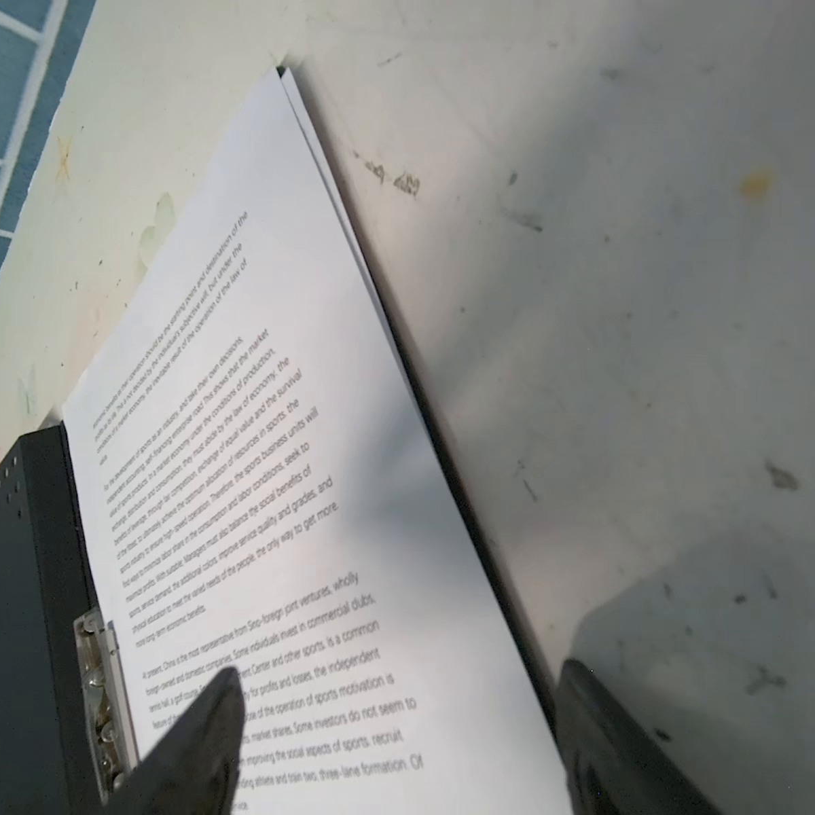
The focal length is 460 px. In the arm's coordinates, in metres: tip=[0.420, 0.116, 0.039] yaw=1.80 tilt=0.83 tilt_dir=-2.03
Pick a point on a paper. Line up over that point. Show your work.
Paper: pixel (283, 555)
Where the gripper would land: (441, 648)
Offset right in the picture ≈ -0.057 m
Offset up in the picture ≈ 0.012 m
Picture right, in the arm's axes = (cos(yaw), sin(yaw)) = (cos(1.80), sin(1.80)) = (-0.227, 0.974)
Picture up, in the arm's axes = (-sin(yaw), cos(yaw)) = (-0.974, -0.227)
Move = offset right × picture right + offset up × picture up = -0.057 × (-0.227, 0.974) + 0.012 × (-0.974, -0.227) = (0.001, -0.058) m
Target = tip + move = (0.420, 0.116) + (0.001, -0.058) = (0.421, 0.058) m
Length of the move = √(0.001² + (-0.058)²) = 0.058 m
Already lined up (within 0.02 m)? 0.058 ≥ 0.02, so no
